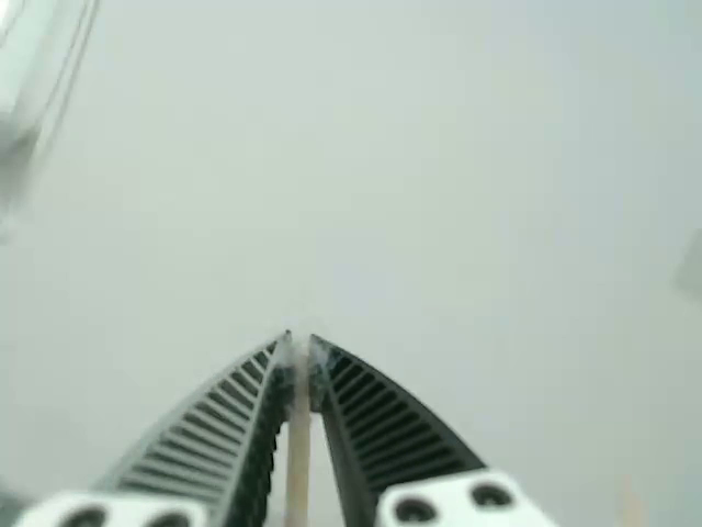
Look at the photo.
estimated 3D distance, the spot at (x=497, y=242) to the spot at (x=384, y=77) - 13.0 centimetres
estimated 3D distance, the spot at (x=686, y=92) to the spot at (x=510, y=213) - 12.8 centimetres
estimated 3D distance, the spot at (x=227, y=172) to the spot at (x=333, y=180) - 6.9 centimetres
